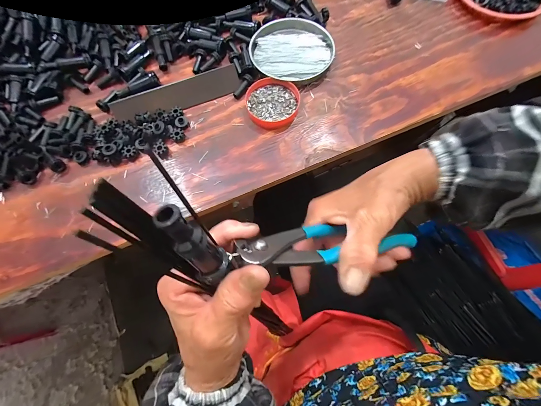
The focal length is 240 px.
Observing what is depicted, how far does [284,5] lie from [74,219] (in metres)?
0.483

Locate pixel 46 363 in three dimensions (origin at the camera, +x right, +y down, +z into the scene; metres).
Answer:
(-0.621, 0.446, 0.677)

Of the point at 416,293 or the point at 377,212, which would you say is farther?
the point at 416,293

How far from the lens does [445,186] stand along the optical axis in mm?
202

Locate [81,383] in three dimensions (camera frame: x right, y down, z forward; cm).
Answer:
(-58.7, 55.9, 75.5)

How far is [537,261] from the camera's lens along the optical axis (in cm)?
99.6

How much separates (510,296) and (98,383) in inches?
57.66

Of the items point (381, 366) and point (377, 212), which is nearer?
point (377, 212)

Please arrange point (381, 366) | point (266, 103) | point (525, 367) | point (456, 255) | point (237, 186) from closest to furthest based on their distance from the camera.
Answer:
point (525, 367) → point (381, 366) → point (237, 186) → point (266, 103) → point (456, 255)

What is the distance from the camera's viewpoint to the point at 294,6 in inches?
17.00

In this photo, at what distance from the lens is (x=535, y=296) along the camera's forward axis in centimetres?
96.3

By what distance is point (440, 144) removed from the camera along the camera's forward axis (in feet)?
0.674

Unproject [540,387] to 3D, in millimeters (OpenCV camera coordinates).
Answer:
(163, 111, 146)

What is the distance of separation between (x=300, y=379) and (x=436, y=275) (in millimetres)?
850

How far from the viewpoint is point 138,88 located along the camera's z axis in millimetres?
374

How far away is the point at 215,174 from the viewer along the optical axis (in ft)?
1.124

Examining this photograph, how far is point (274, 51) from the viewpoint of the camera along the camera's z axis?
402mm

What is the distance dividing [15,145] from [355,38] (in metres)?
0.552

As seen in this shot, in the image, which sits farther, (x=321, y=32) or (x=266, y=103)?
(x=321, y=32)

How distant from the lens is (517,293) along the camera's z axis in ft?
3.200

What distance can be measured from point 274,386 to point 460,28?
631 millimetres

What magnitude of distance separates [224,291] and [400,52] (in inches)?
18.48

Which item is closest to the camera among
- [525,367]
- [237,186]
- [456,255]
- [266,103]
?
[525,367]
